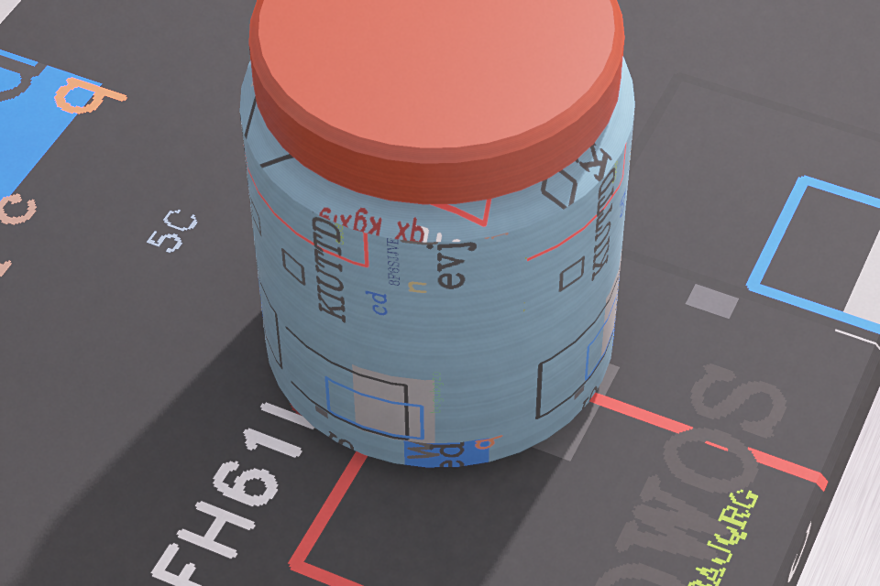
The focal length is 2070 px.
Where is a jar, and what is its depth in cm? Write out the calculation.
Position in the image: (437, 215)
Edges: (253, 233), (622, 233)
Size in the image = 622 - 253 = 369 px
Real size ~ 7.6 cm
Distance = focal length * real size / size in the image = 2070 * 7.6 / 369 = 42.6 cm
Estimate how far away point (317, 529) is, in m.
0.44
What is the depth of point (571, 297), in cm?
41.9
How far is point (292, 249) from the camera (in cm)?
41.1
